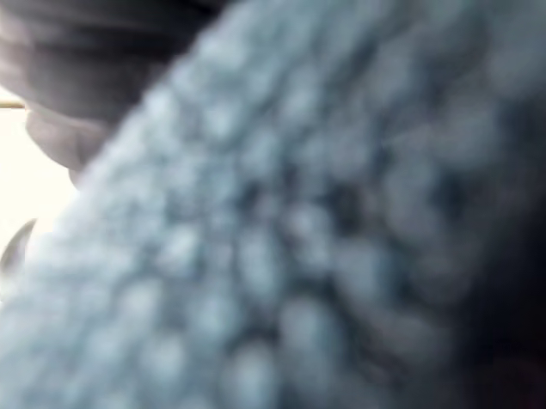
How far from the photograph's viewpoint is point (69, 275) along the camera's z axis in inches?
1.45

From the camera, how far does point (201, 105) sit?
3.8 cm

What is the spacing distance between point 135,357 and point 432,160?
0.162ft

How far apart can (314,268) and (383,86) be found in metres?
0.023

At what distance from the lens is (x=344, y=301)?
0.092 ft

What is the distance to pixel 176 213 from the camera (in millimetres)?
36

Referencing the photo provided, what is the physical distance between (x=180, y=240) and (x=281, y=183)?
18 millimetres

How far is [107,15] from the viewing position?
60 millimetres

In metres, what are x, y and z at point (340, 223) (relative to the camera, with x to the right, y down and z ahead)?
(0.008, 0.002, 0.032)

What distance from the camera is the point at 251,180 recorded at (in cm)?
3.5

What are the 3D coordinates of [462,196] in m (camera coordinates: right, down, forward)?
(0.020, -0.001, 0.027)

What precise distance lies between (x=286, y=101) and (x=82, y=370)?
46 mm

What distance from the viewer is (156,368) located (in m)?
0.038

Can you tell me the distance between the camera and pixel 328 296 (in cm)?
3.0

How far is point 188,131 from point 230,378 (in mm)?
37

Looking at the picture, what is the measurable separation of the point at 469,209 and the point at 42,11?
0.081m

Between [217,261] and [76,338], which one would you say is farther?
[217,261]

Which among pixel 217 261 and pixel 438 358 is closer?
pixel 438 358

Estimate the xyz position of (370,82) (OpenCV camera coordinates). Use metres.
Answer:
(0.011, -0.014, 0.031)

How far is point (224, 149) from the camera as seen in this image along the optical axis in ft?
0.118

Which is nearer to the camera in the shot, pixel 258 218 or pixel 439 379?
pixel 439 379
